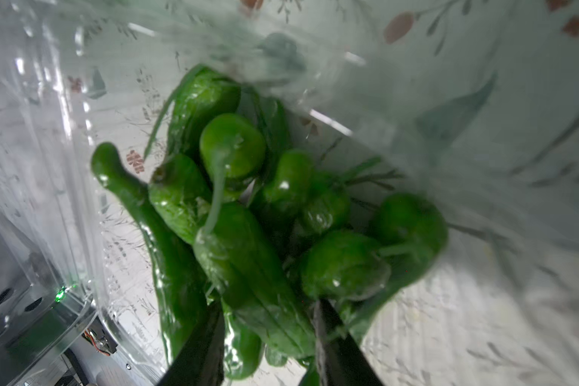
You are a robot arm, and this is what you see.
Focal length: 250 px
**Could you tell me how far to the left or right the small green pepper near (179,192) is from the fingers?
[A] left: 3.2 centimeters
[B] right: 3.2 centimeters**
[A]

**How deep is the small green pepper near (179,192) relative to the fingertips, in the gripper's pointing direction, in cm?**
1.0 centimeters

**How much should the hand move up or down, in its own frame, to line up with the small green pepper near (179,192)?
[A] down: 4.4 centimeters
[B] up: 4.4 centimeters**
[B]

